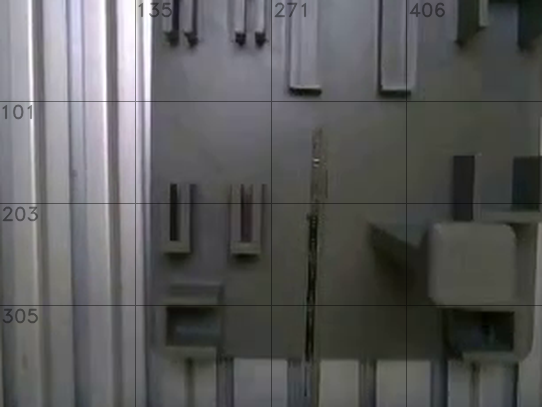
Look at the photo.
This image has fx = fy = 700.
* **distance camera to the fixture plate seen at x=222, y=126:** 371 millimeters.
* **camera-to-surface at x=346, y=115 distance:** 371 millimeters.
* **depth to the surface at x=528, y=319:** 380 millimeters.
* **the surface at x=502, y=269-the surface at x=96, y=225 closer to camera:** The surface at x=502, y=269.
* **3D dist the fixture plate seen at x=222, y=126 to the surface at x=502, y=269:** 181 millimeters.
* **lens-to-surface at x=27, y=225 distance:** 376 millimeters.
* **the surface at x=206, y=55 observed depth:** 369 millimeters.
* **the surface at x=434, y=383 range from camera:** 384 millimeters.
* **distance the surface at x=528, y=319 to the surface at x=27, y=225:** 278 millimeters.
